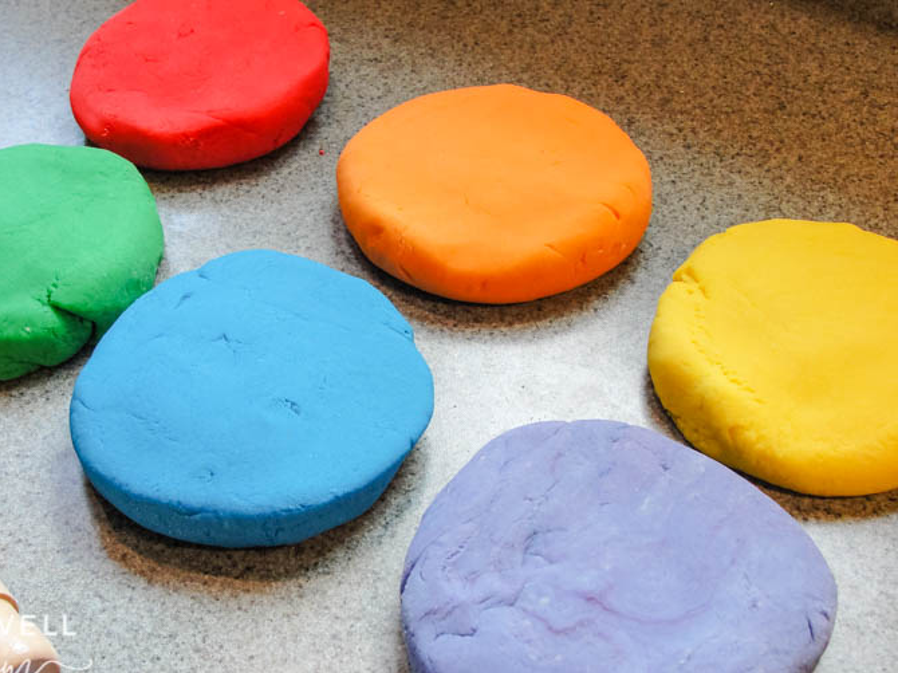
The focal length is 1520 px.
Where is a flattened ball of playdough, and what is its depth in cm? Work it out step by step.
Pixel: (611, 582)
Edges: (406, 566), (832, 598)
Apparent size = √((832 − 406)² + (598 − 566)²) = 427 px
Actual size ≈ 10.8 cm
Distance from the camera = focal length × actual size / apparent size = 1520 × 10.8 / 427 = 38.4 cm
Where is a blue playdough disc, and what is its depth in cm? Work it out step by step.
Pixel: (251, 401)
Edges: (74, 439), (425, 363)
Apparent size = √((425 − 74)² + (439 − 363)²) = 359 px
Actual size ≈ 10.0 cm
Distance from the camera = focal length × actual size / apparent size = 1520 × 10.0 / 359 = 42.3 cm
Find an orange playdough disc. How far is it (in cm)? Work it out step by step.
Pixel: (495, 192)
Edges: (339, 189), (650, 197)
Apparent size = √((650 − 339)² + (197 − 189)²) = 311 px
Actual size ≈ 9.8 cm
Distance from the camera = focal length × actual size / apparent size = 1520 × 9.8 / 311 = 47.9 cm
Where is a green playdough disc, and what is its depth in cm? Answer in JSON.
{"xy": [10, 255], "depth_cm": 46.5}
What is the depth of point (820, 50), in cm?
57.5
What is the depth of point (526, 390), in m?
0.46
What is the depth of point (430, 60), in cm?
57.6
